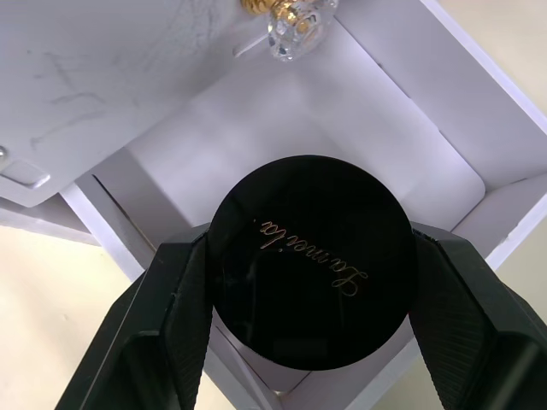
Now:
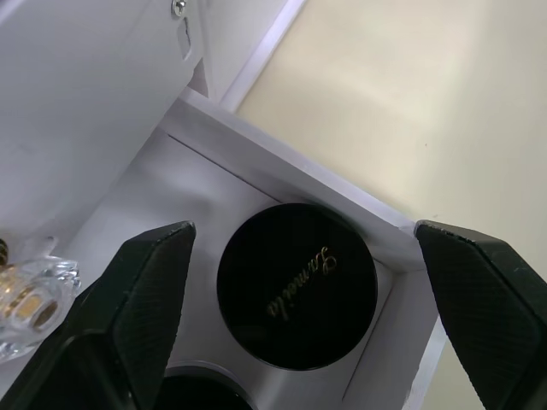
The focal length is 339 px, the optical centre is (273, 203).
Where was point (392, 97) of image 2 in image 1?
[526, 69]
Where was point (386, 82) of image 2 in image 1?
[525, 55]
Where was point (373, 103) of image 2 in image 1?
[506, 68]
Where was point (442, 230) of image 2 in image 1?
on the gripper
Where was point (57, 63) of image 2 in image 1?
out of view
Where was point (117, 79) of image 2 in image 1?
out of view
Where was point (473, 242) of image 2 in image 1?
on the gripper
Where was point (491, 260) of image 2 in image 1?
on the gripper
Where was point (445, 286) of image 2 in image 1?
on the gripper
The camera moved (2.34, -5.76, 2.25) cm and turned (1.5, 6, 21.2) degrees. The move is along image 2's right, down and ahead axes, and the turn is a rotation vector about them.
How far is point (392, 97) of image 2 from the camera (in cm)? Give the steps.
Match in image 1: (526, 69)
Lens distortion: small
Without the rotation = (526, 69) rotated by (-1.5, -6, -21.2) degrees = (415, 17)
Shift in y = 17 - 97 = -80 px
Pixels from centre = 17 - 203 = -186 px
Depth = (focal length · move down - pixels from centre · move ahead) / shift = (339 · (-5.76) - (-186) · 2.25) / (-80) = (-1952.64 - (-418.5)) / (-80) = -1534.14 / (-80) = 19.2 cm
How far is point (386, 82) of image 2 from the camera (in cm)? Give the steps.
Match in image 1: (525, 55)
Lens distortion: small
Without the rotation = (525, 55) rotated by (-1.5, -6, -21.2) degrees = (410, 5)
Shift in y = 5 - 82 = -77 px
Pixels from centre = 5 - 203 = -198 px
Depth = (focal length · move down - pixels from centre · move ahead) / shift = (339 · (-5.76) - (-198) · 2.25) / (-77) = (-1952.64 - (-445.5)) / (-77) = -1507.14 / (-77) = 19.6 cm
